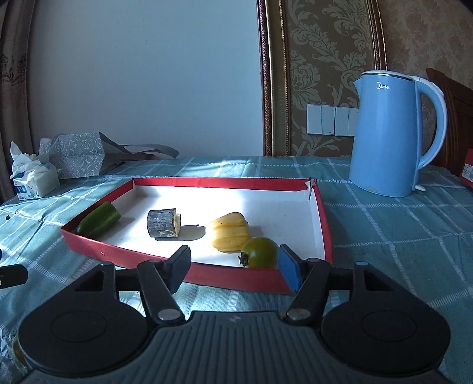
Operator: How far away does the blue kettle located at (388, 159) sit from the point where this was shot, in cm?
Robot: 32.4
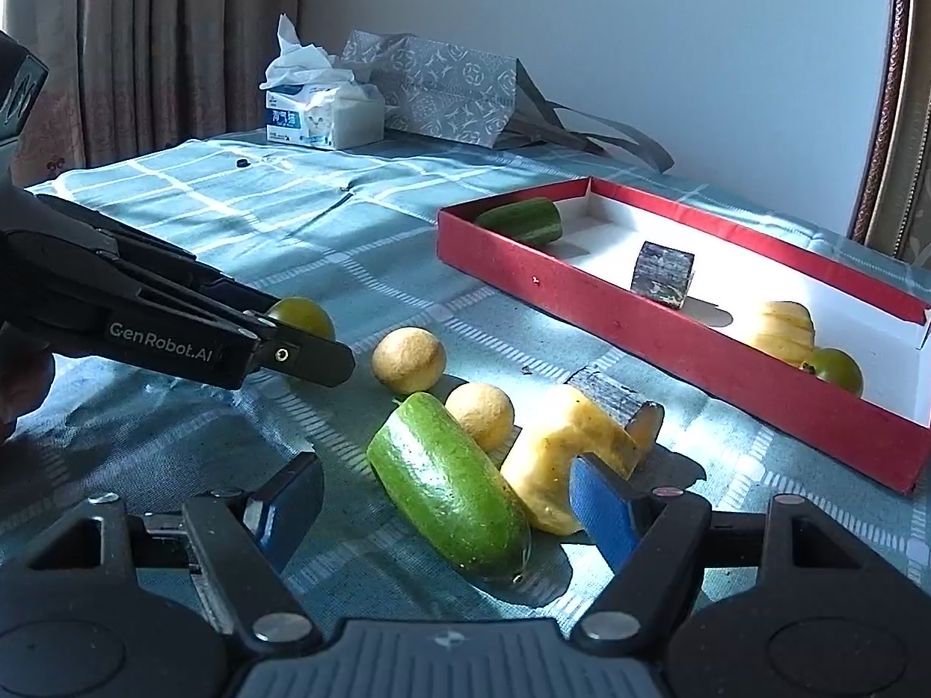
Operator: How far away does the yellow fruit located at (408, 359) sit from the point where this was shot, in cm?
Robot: 23.1
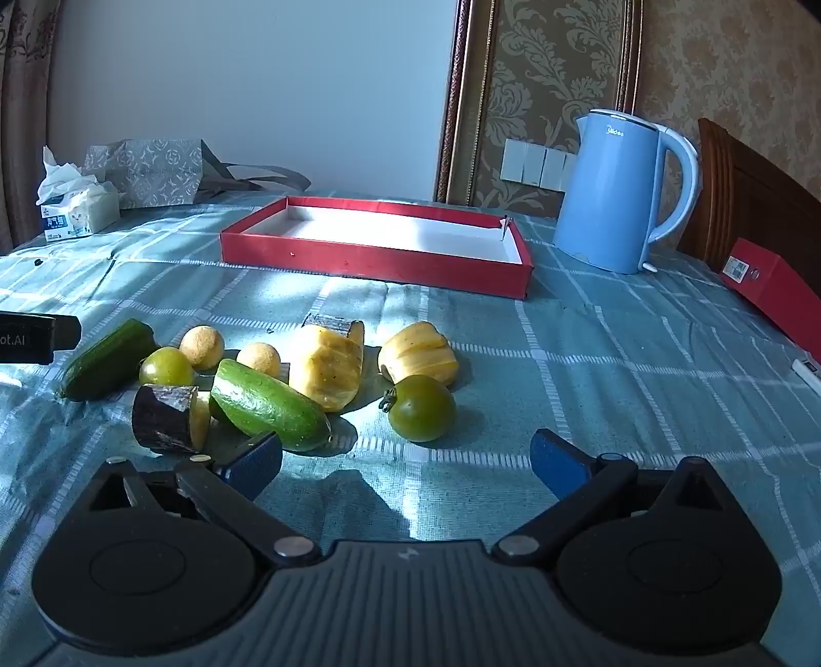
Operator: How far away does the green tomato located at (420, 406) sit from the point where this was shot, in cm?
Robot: 18.7
